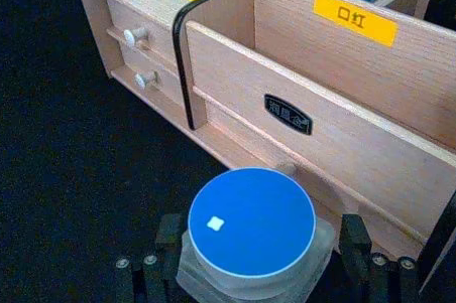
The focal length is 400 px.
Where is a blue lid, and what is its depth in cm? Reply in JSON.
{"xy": [252, 221], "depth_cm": 16.6}
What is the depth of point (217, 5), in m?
0.239
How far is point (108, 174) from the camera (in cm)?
26.0
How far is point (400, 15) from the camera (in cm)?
19.2
